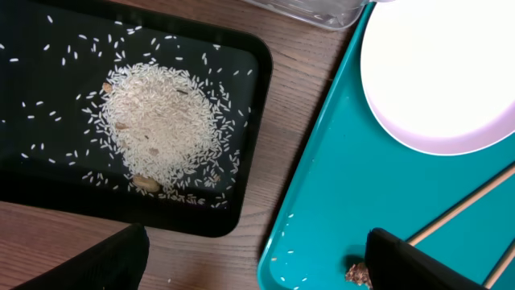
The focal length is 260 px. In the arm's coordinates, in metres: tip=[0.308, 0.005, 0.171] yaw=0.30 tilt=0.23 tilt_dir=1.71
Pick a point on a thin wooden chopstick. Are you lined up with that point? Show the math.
Thin wooden chopstick: pixel (422, 232)
Where the gripper would land: (251, 146)
Error right in the picture ≈ 0.198 m
Error up in the picture ≈ -0.107 m
Picture right, in the arm's axes = (cos(yaw), sin(yaw)) = (cos(0.30), sin(0.30)) = (0.955, 0.296)
Picture up, in the arm's axes = (-sin(yaw), cos(yaw)) = (-0.296, 0.955)
Move = error right × picture right + error up × picture up = 0.198 × (0.955, 0.296) + (-0.107) × (-0.296, 0.955) = (0.221, -0.044) m
New position = tip + move = (0.308, 0.005) + (0.221, -0.044) = (0.529, -0.039) m
Distance to move = √(0.221² + (-0.044)²) = 0.225 m
Lined up (within 0.02 m)? 0.225 ≥ 0.02, so no
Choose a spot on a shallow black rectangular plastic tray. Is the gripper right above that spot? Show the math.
Shallow black rectangular plastic tray: pixel (43, 184)
Where the gripper would land: (251, 146)
Error right in the picture ≈ -0.213 m
Error up in the picture ≈ -0.047 m
Picture right, in the arm's axes = (cos(yaw), sin(yaw)) = (cos(0.30), sin(0.30)) = (0.955, 0.296)
Picture up, in the arm's axes = (-sin(yaw), cos(yaw)) = (-0.296, 0.955)
Move = error right × picture right + error up × picture up = -0.213 × (0.955, 0.296) + (-0.047) × (-0.296, 0.955) = (-0.190, -0.108) m
New position = tip + move = (0.308, 0.005) + (-0.190, -0.108) = (0.118, -0.103) m
Distance to move = √((-0.190)² + (-0.108)²) = 0.219 m
Lined up (within 0.02 m)? 0.219 ≥ 0.02, so no
